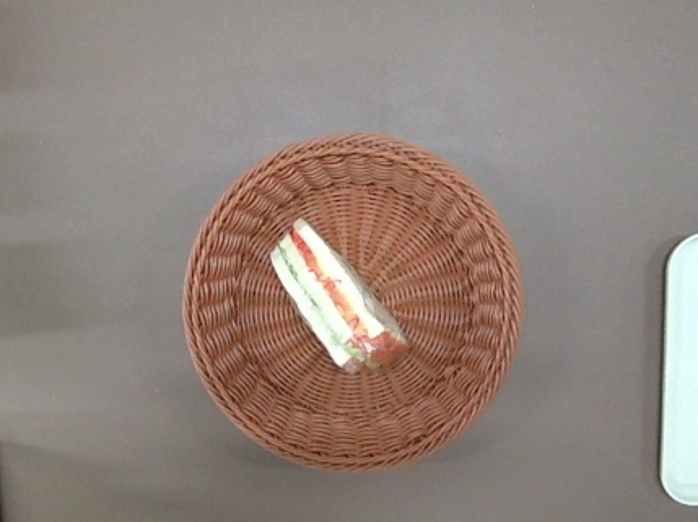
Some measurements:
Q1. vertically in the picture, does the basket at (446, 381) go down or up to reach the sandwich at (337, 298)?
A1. Up

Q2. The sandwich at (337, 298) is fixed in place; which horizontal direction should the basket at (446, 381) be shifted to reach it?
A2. Left

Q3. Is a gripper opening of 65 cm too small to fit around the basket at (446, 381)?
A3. Nope

